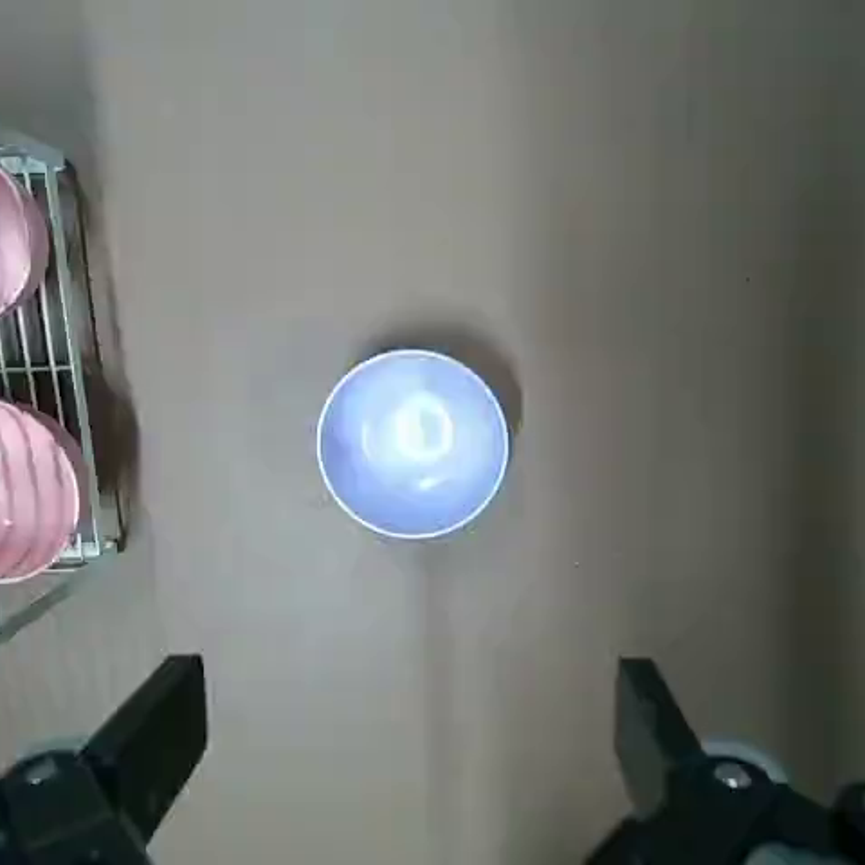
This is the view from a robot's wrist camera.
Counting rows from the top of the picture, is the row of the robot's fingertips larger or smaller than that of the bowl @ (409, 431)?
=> larger
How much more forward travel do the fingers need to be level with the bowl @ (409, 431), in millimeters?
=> 383 millimeters
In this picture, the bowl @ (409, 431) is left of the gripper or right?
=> left
